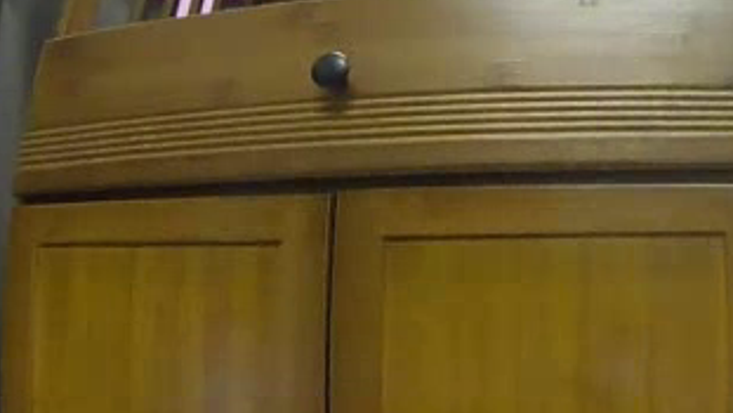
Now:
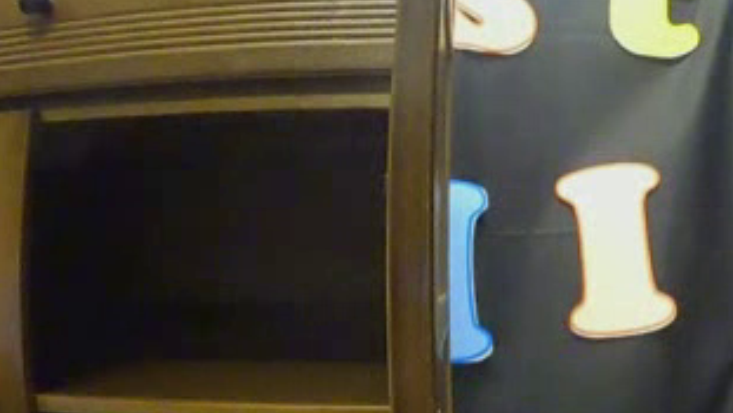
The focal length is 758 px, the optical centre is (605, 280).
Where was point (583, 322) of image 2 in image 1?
out of view
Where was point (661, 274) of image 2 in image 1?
out of view
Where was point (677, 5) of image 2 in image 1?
out of view
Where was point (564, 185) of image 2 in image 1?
out of view
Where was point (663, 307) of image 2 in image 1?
out of view
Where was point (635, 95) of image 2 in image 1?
out of view
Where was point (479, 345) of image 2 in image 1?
out of view
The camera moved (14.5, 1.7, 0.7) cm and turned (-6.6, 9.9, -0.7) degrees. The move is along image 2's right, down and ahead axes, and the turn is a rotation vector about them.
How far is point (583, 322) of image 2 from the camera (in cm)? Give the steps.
In image 1: out of view, so can't triangulate
Depth ≈ 122.8 cm
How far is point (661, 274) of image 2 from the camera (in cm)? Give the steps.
In image 1: out of view, so can't triangulate
Depth ≈ 126.3 cm
